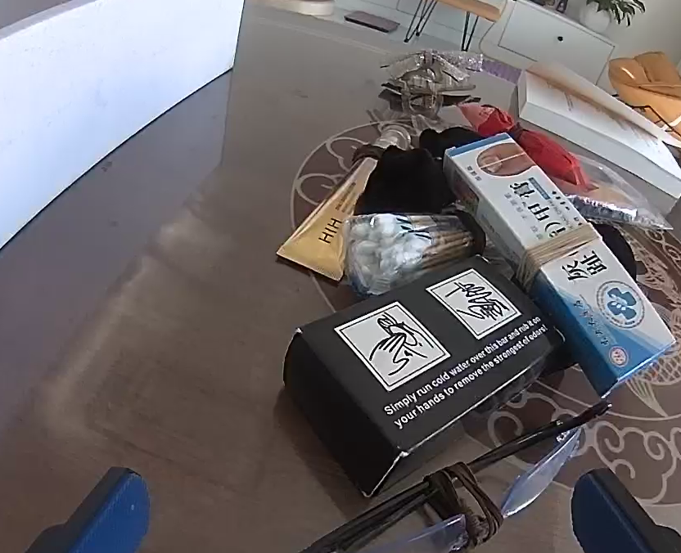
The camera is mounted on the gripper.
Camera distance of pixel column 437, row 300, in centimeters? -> The camera is 20.1 cm from pixel column 437, row 300.
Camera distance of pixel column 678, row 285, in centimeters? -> The camera is 33.8 cm from pixel column 678, row 285.
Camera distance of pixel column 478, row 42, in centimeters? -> The camera is 260.7 cm from pixel column 478, row 42.
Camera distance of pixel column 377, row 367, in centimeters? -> The camera is 17.0 cm from pixel column 377, row 367.
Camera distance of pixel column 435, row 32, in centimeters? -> The camera is 261.0 cm from pixel column 435, row 32.
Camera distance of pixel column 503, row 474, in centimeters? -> The camera is 18.8 cm from pixel column 503, row 474.
